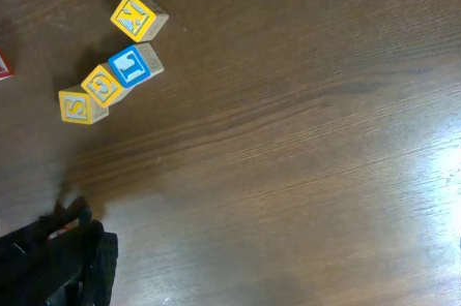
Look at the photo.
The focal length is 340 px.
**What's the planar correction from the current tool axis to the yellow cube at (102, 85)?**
left 15.8 centimetres, then down 2.8 centimetres

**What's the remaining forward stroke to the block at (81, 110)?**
21.8 centimetres

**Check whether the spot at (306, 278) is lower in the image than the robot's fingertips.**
yes

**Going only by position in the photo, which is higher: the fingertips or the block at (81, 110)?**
the block at (81, 110)

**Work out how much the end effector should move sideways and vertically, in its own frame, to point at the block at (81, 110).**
left 18.3 centimetres, then down 5.3 centimetres

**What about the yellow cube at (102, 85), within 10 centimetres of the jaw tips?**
no

